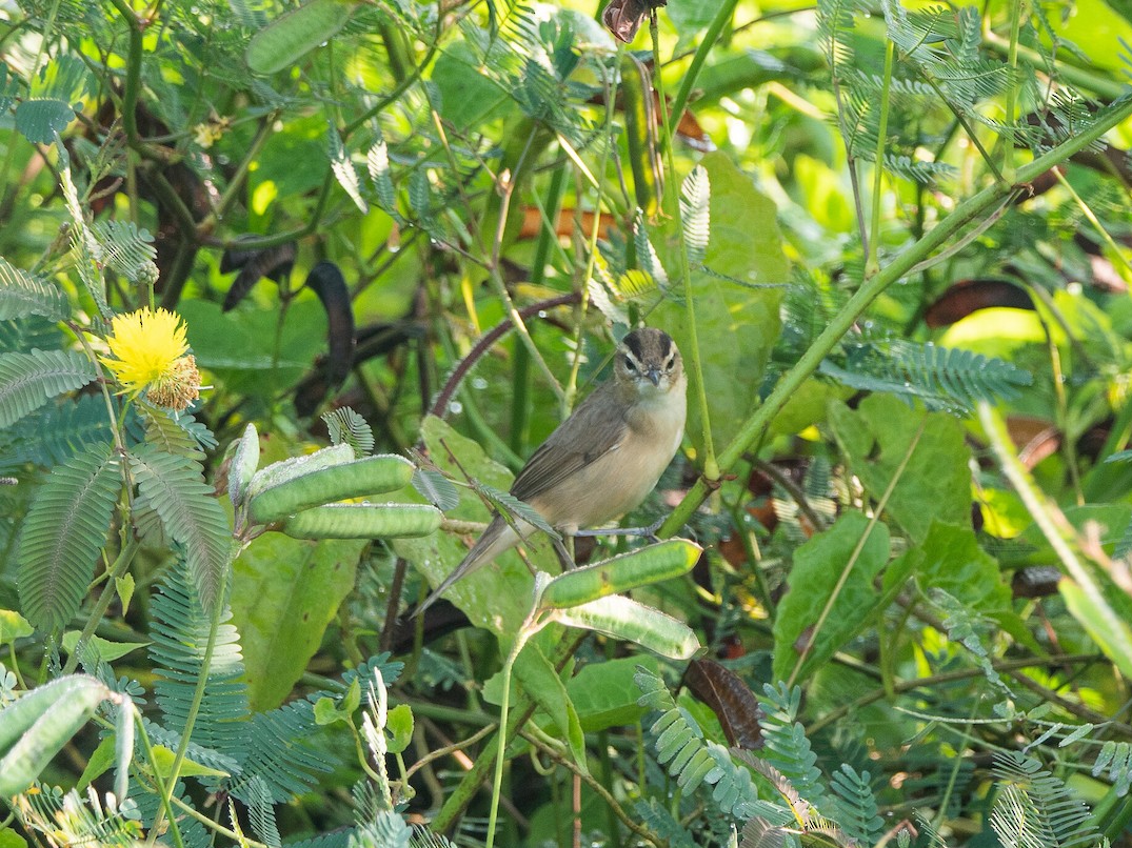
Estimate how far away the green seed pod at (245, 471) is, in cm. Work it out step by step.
Edges: (254, 426), (232, 504)
Real span ≈ 2.3 cm
Span in pixels = √((254 - 232)² + (504 - 426)²) = 81 px
Focal length ≈ 15390 px
Depth = focal length × real span / span in pixels = 15390 × 2.3 / 81 = 437.0 cm
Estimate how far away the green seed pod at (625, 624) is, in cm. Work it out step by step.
Edges: (554, 610), (694, 654)
Real span ≈ 4.1 cm
Span in pixels = √((694 - 554)² + (654 - 610)²) = 147 px
Depth = focal length × real span / span in pixels = 15390 × 4.1 / 147 = 429.2 cm
